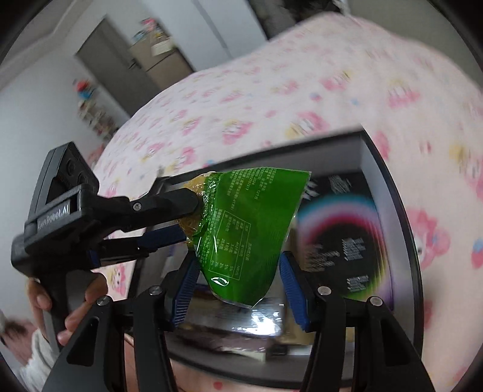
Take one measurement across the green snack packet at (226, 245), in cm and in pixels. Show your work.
Actual size ≈ 7.9 cm
Edge pixels: (211, 289), (254, 168)
Apparent size = √((254 − 211)² + (289 − 168)²) = 128 px
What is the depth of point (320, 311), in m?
0.062
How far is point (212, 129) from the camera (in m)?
0.473
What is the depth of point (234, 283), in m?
0.101
